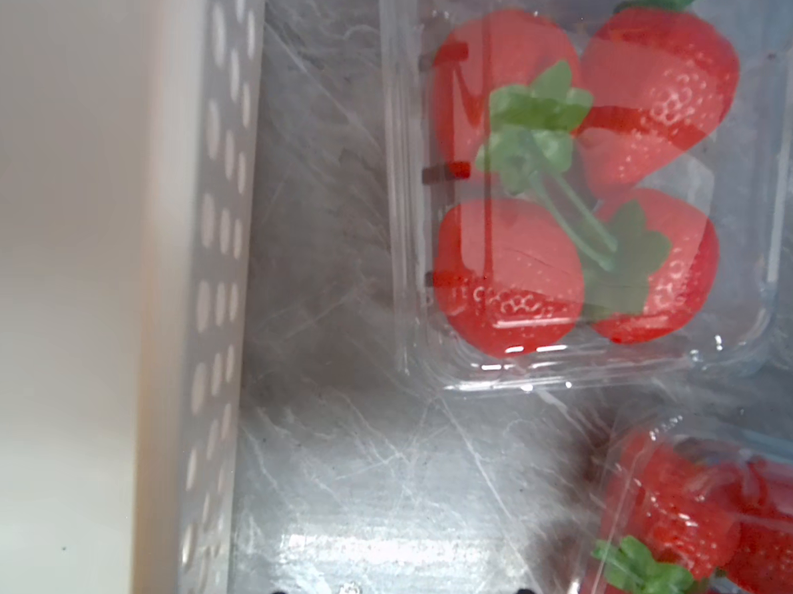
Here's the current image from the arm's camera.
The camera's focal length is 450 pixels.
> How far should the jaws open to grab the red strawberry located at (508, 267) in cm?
About 3.7 centimeters.
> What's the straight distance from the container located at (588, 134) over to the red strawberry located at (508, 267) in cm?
About 3.4 centimeters.
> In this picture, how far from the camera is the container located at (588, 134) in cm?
About 10.5 centimeters.
